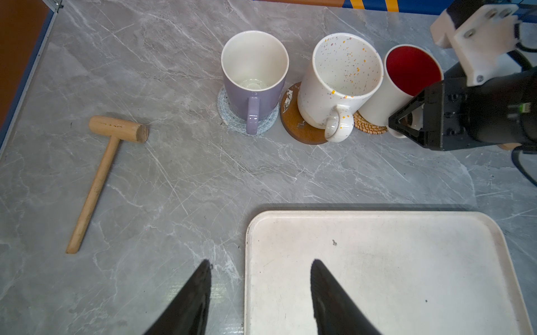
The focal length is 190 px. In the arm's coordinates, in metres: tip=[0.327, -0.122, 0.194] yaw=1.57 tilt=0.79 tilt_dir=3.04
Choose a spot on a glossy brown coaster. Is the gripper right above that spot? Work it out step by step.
Glossy brown coaster: pixel (306, 134)
Spot straight below the gripper: (251, 244)
Gap right in the picture ≈ 0.087 m
Gap up in the picture ≈ 0.157 m
Picture right, in the arm's axes = (cos(yaw), sin(yaw)) = (cos(1.57), sin(1.57)) = (0.001, 1.000)
Picture up, in the arm's axes = (-sin(yaw), cos(yaw)) = (-1.000, 0.001)
Move = gap right · picture right + gap up · picture up = 0.087 · (0.001, 1.000) + 0.157 · (-1.000, 0.001) = (-0.157, 0.087) m
Target = tip + move = (0.327, -0.122) + (-0.157, 0.087) = (0.170, -0.035) m
Distance to move = √((-0.157)² + 0.087²) = 0.179 m
Lined up (within 0.02 m)? 0.179 ≥ 0.02, so no
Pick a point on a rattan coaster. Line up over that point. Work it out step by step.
Rattan coaster: pixel (373, 129)
Spot straight below the gripper: (251, 244)
Gap right in the picture ≈ 0.207 m
Gap up in the picture ≈ 0.171 m
Picture right, in the arm's axes = (cos(yaw), sin(yaw)) = (cos(1.57), sin(1.57)) = (0.001, 1.000)
Picture up, in the arm's axes = (-sin(yaw), cos(yaw)) = (-1.000, 0.001)
Move = gap right · picture right + gap up · picture up = 0.207 · (0.001, 1.000) + 0.171 · (-1.000, 0.001) = (-0.171, 0.207) m
Target = tip + move = (0.327, -0.122) + (-0.171, 0.207) = (0.156, 0.085) m
Distance to move = √((-0.171)² + 0.207²) = 0.268 m
Lined up before moving (within 0.02 m)? 0.268 ≥ 0.02, so no
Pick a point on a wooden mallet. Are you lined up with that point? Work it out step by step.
Wooden mallet: pixel (122, 129)
Spot straight below the gripper: (251, 244)
Gap right in the picture ≈ -0.189 m
Gap up in the picture ≈ 0.149 m
Picture right, in the arm's axes = (cos(yaw), sin(yaw)) = (cos(1.57), sin(1.57)) = (0.001, 1.000)
Picture up, in the arm's axes = (-sin(yaw), cos(yaw)) = (-1.000, 0.001)
Move = gap right · picture right + gap up · picture up = -0.189 · (0.001, 1.000) + 0.149 · (-1.000, 0.001) = (-0.149, -0.189) m
Target = tip + move = (0.327, -0.122) + (-0.149, -0.189) = (0.178, -0.311) m
Distance to move = √((-0.149)² + (-0.189)²) = 0.241 m
Lined up (within 0.02 m)? 0.241 ≥ 0.02, so no
